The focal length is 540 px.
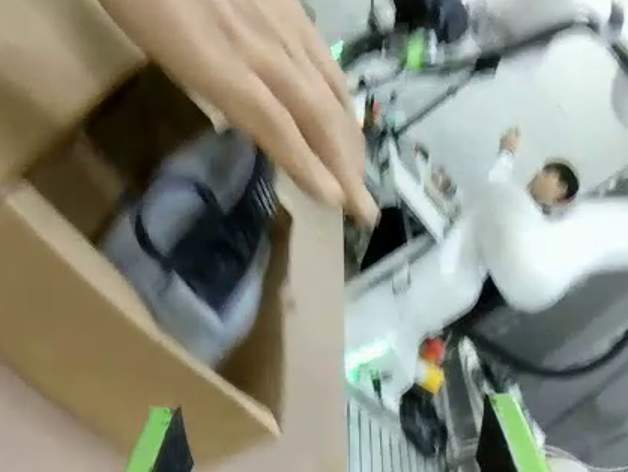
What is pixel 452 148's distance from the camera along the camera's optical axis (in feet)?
11.538

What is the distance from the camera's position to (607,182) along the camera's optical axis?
3589mm

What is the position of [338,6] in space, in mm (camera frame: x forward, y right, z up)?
(3007, 152, 1343)

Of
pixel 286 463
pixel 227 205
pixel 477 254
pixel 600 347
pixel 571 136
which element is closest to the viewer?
pixel 227 205

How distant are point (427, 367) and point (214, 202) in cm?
83.1

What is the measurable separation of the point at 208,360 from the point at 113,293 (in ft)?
0.215

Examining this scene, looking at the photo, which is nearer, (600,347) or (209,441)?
(209,441)

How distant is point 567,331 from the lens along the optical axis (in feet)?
10.860

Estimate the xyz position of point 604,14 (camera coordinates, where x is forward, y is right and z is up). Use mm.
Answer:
(557, 352, 268)

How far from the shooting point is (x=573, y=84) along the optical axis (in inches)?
126.51

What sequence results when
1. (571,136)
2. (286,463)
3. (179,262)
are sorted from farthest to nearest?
1. (571,136)
2. (286,463)
3. (179,262)

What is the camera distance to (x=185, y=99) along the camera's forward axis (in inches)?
16.51

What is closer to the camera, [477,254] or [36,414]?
[36,414]

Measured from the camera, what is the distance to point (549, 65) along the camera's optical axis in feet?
10.383

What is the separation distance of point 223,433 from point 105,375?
0.230 ft

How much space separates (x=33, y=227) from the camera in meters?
0.211

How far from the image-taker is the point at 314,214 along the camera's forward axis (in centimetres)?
75.1

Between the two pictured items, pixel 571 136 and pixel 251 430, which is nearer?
pixel 251 430

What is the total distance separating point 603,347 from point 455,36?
3017 mm

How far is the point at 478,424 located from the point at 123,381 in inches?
36.24

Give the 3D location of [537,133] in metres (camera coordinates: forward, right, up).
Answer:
(3.418, 1.501, 0.694)

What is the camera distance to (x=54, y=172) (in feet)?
1.191

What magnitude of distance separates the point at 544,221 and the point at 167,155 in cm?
53.7
